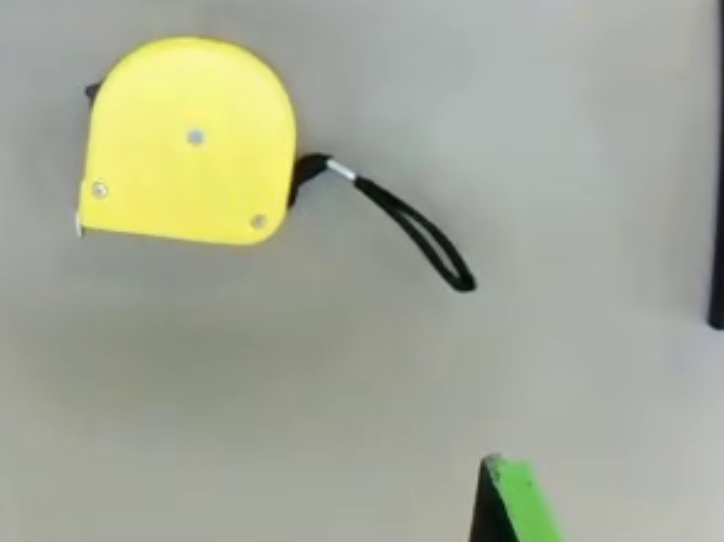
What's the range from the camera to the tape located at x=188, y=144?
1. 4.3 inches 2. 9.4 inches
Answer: 2
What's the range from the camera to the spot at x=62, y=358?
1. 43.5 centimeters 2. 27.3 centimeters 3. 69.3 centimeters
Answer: 2
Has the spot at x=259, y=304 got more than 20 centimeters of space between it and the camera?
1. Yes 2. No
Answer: 1
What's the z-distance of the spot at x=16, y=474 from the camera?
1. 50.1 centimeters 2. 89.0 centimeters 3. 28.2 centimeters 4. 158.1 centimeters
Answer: 3
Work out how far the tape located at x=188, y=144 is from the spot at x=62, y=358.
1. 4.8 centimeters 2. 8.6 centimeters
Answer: 2
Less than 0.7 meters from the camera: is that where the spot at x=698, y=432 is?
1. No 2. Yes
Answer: 2
